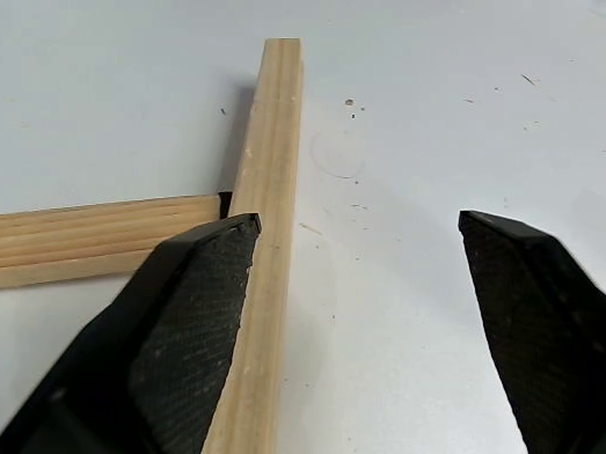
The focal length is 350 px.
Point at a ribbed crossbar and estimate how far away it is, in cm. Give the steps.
Position in the image: (84, 234)
Endpoints: (89, 205), (97, 277)
Size in pixels = √((97 − 89)² + (277 − 205)²) = 72 px
True size ≈ 2.8 cm
Distance from the camera = focal length × true size / size in pixels = 350 × 2.8 / 72 = 13.6 cm
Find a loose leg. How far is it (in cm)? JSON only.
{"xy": [269, 163], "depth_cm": 15.0}
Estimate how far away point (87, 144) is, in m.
0.170
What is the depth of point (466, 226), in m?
0.096
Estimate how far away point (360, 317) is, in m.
0.142
